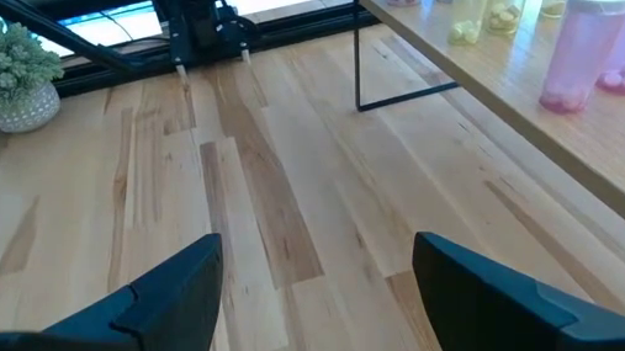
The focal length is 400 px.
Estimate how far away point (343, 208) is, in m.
0.387
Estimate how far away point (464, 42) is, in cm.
29.4
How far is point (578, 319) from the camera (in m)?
0.061
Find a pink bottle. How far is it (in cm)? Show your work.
Position in the image: (600, 3)
Edge pixels: (560, 33), (608, 56)
Apparent size = √((608 − 560)² + (56 − 33)²) = 53 px
Actual size ≈ 2.5 cm
Depth = focal length × actual size ÷ apparent size = 400 × 2.5 ÷ 53 = 18.9 cm
